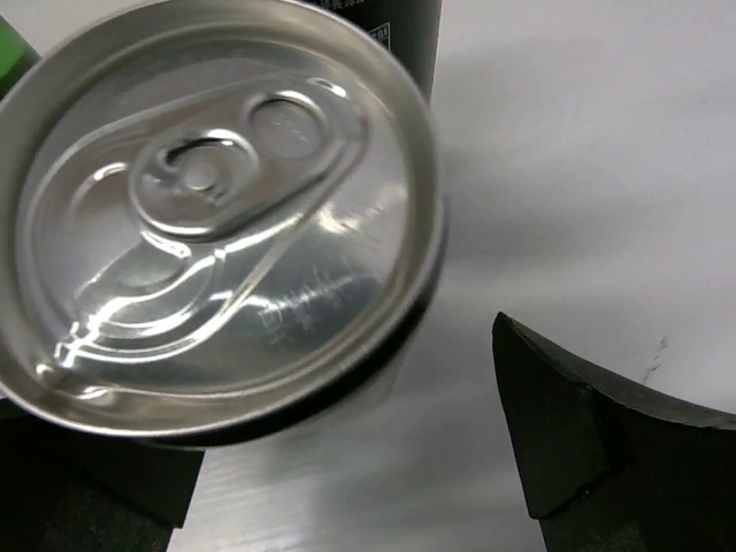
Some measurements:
> Looking at this photo, what's the depth of the black can at [220, 220]?
8.2 centimeters
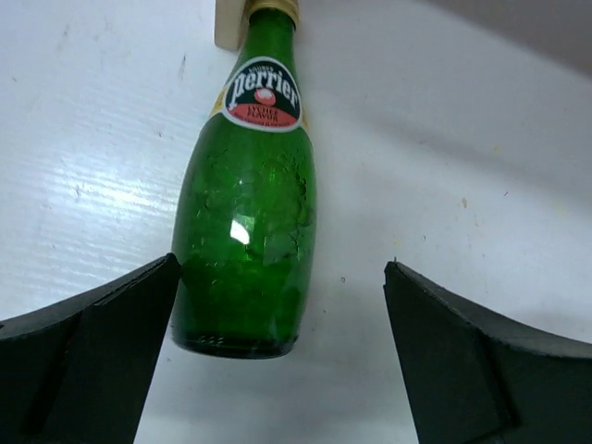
> Looking at this photo, what's the depth of the point at [46, 212]?
18.9 centimeters
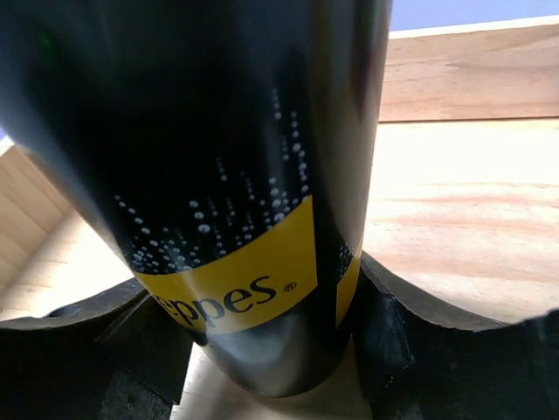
> Looking at this photo, what's the depth of the point at [155, 358]?
9.3 centimeters
